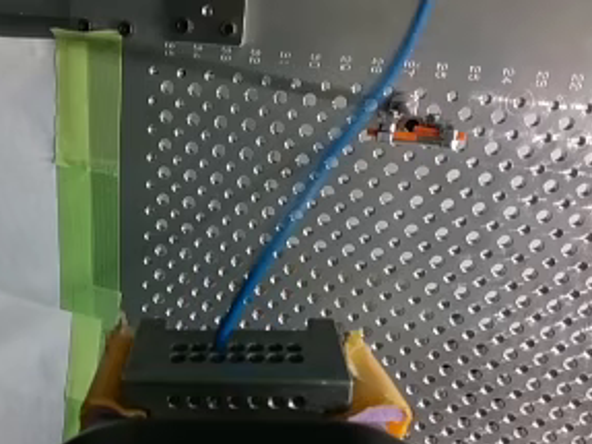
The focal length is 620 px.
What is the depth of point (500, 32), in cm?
38.1
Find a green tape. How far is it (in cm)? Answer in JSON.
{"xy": [89, 50], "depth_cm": 43.8}
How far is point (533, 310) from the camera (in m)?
0.429
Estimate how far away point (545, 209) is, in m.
0.407
